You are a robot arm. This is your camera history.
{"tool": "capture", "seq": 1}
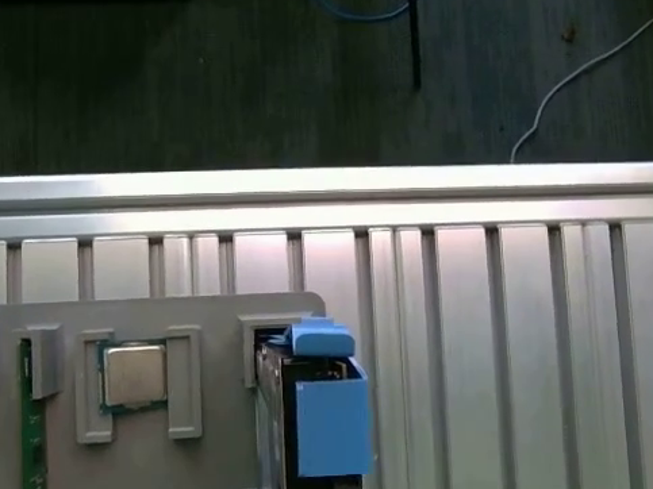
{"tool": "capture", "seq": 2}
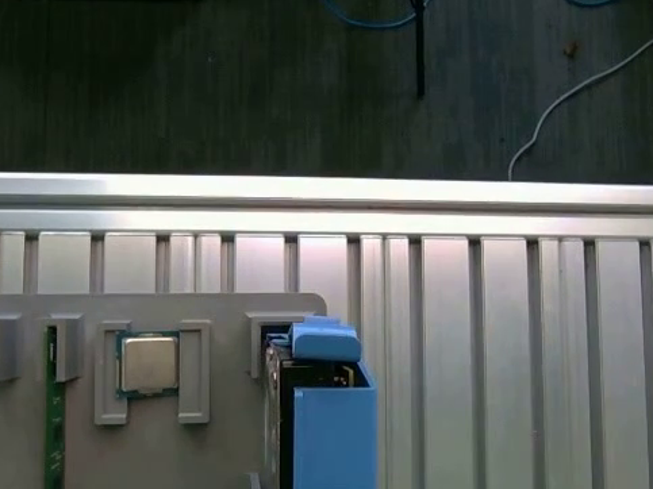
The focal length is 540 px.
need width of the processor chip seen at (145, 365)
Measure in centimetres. about 3.2 centimetres
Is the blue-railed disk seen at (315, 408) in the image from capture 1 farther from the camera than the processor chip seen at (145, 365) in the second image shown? no
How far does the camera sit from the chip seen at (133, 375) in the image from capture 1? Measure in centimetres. about 28.1 centimetres
